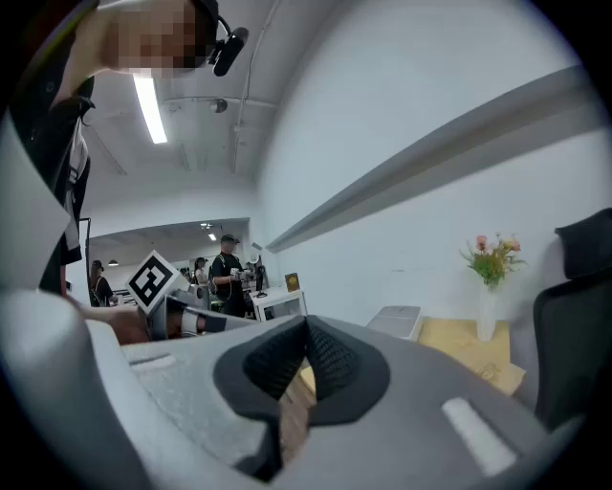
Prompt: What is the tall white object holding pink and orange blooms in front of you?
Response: A flower vase

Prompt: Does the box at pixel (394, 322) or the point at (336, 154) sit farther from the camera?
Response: the point at (336, 154)

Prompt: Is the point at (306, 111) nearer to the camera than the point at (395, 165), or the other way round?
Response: the point at (395, 165)

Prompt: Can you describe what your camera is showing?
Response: A fisheye view over grey and black gripper jaws shows a white-walled room with a person close by on the left, other people in the background, a vase of flowers and a black chair on the right.

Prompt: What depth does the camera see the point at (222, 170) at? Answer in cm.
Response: 277.1cm

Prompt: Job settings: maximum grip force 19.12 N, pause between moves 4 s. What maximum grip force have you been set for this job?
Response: The maximum grip force is set to 19.12 N.

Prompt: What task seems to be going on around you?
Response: Demonstrating use of a hand-held gripper

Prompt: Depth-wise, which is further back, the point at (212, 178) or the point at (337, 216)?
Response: the point at (212, 178)

